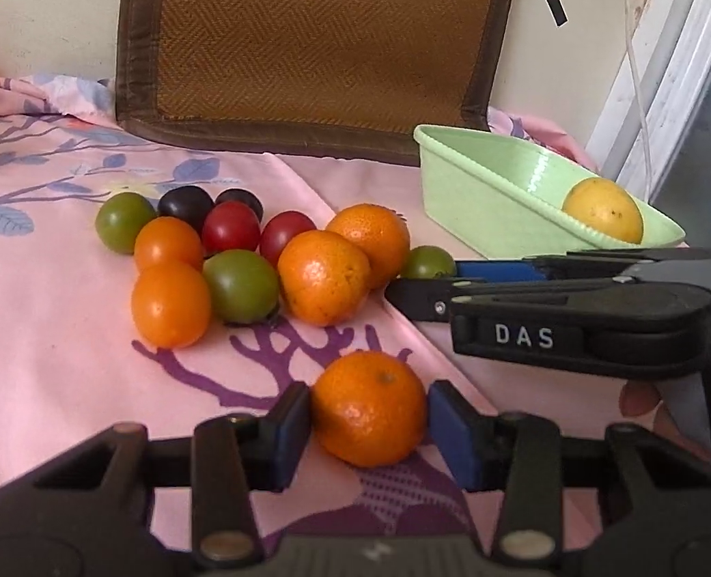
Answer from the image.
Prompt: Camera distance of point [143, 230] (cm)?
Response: 19.6

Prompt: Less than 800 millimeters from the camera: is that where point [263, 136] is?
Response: yep

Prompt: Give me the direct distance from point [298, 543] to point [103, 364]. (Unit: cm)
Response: 13.0

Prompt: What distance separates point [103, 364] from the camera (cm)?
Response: 16.2

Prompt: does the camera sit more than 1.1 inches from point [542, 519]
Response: yep

